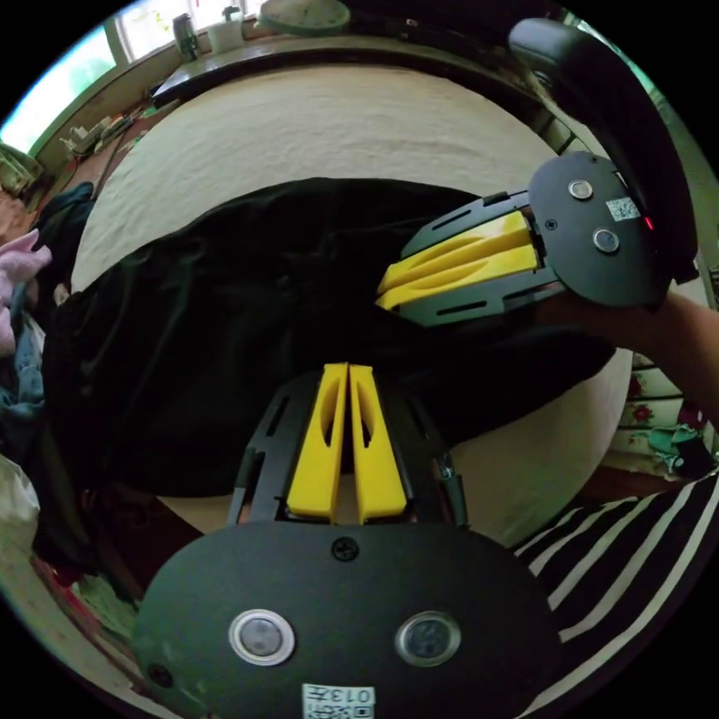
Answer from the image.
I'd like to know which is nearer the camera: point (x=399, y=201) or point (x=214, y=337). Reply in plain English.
Of point (x=399, y=201) and point (x=214, y=337), the shallower in depth is point (x=214, y=337).
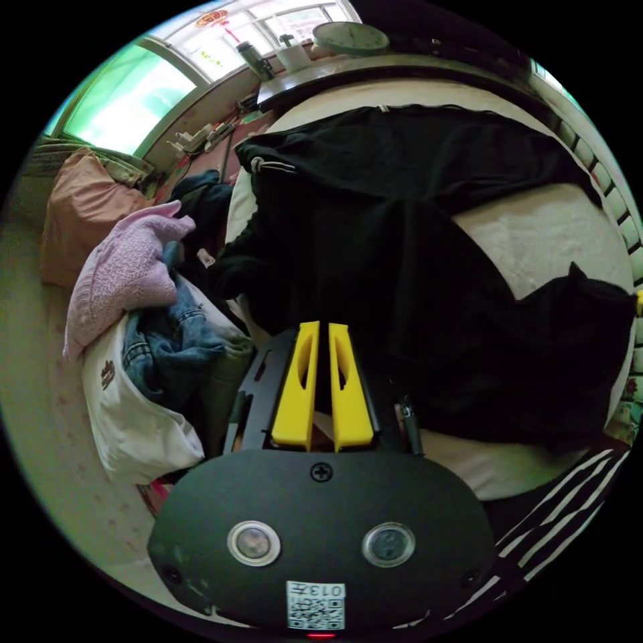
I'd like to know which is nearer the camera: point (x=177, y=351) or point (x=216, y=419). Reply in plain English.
Of point (x=177, y=351) and point (x=216, y=419), the shallower in depth is point (x=177, y=351).
